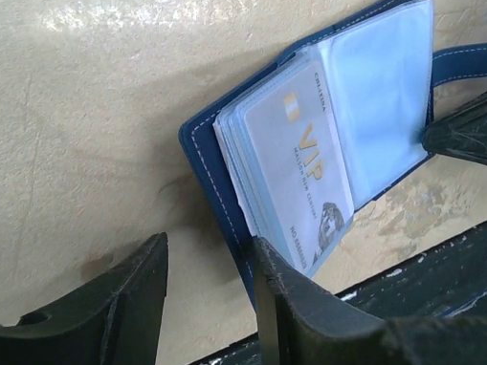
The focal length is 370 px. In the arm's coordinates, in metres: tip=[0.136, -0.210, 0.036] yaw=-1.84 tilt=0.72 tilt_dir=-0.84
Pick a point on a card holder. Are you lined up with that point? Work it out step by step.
Card holder: pixel (466, 62)
Going straight down, the gripper lands at: (186, 221)
Gap right in the image ~ 0.159 m
Gap up in the image ~ 0.074 m
Image right, in the arm's axes = (cos(yaw), sin(yaw)) = (cos(-1.84), sin(-1.84)) = (-0.266, -0.964)
Image up, in the arm's axes = (-sin(yaw), cos(yaw)) = (0.964, -0.266)
Move = gap right * image right + gap up * image up = 0.159 * (-0.266, -0.964) + 0.074 * (0.964, -0.266) = (0.029, -0.173) m
Target = tip + move = (0.136, -0.210) + (0.029, -0.173) = (0.165, -0.383) m
Length of the move = sqrt(0.029**2 + (-0.173)**2) = 0.175 m
Lined up (within 0.02 m)? 0.175 >= 0.02, so no
